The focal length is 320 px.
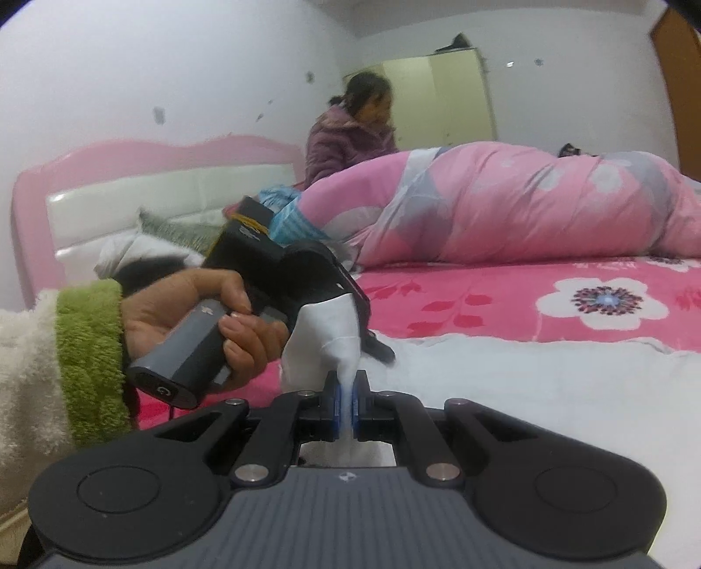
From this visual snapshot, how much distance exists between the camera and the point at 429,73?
1809 mm

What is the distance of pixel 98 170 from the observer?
822 mm

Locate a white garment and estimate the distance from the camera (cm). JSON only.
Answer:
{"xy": [526, 377], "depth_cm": 25.5}

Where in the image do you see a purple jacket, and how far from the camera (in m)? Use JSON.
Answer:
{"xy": [346, 140], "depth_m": 1.023}

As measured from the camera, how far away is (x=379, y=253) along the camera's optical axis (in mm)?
739

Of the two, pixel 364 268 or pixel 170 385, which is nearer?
pixel 170 385

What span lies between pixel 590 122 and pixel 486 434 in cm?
273.4

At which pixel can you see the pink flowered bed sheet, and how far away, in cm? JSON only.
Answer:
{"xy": [482, 302], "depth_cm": 49.4}

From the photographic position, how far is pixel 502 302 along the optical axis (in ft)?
1.572

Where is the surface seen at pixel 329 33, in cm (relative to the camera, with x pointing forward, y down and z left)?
(193.8, -209.5, 14.2)

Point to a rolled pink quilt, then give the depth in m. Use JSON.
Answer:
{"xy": [526, 206], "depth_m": 0.581}

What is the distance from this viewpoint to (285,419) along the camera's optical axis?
78mm

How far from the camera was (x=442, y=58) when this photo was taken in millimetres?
1723

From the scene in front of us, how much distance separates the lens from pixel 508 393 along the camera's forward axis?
0.243 m

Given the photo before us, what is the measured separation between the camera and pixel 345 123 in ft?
3.313

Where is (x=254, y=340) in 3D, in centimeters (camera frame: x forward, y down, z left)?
(19.9, 2.5, 5.8)

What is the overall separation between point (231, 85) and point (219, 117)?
0.229m

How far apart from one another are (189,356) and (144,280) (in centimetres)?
46.9

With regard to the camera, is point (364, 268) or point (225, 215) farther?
point (225, 215)

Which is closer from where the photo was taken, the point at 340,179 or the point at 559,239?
the point at 559,239

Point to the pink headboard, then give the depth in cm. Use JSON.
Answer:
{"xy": [154, 184], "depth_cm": 98.6}

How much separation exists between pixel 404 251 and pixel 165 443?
69.9 cm
